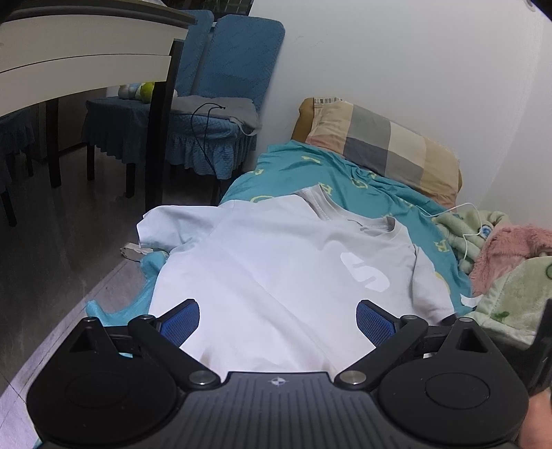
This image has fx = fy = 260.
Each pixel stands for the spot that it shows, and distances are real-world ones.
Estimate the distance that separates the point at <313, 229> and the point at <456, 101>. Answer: 1166mm
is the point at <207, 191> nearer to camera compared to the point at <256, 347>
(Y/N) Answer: N
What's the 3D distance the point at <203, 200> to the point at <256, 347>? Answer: 1053mm
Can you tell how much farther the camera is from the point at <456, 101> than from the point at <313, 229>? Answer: 491mm
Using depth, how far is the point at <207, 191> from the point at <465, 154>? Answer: 1356mm
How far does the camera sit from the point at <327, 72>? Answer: 1019mm
